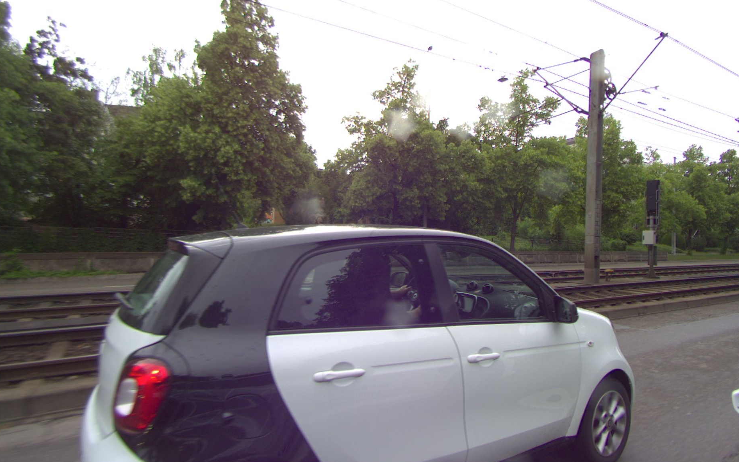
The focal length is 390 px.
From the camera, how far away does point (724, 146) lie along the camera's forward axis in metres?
46.2

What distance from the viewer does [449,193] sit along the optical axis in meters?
27.6

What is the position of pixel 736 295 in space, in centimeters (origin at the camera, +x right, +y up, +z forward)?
(938, -157, 1006)

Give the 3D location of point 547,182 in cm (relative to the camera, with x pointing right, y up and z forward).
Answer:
(1143, 300, 2536)

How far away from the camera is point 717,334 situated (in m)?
6.03

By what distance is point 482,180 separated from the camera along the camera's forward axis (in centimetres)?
2691

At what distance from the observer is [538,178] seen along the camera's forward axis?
25504 millimetres

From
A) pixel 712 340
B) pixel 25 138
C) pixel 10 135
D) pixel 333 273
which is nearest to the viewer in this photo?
pixel 333 273

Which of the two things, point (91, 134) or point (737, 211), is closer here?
point (91, 134)

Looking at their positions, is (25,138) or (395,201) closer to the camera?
(25,138)

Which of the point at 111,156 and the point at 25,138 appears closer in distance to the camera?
the point at 25,138

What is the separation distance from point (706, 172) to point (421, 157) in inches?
1382

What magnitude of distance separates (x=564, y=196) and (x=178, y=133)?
22707 mm

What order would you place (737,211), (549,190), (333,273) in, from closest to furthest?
(333,273), (549,190), (737,211)

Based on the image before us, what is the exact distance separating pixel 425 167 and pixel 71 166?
18.4m

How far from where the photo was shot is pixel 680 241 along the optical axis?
2048 inches

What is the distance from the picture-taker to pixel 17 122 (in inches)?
629

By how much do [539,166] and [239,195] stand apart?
861 inches

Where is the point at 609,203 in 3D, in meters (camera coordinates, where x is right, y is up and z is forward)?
(19.60, 2.12, 32.25)

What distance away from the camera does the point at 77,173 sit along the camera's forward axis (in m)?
17.2

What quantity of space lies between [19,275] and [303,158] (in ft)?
43.2

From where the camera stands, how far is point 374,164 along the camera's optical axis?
24866 mm

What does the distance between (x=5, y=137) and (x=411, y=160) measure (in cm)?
1694
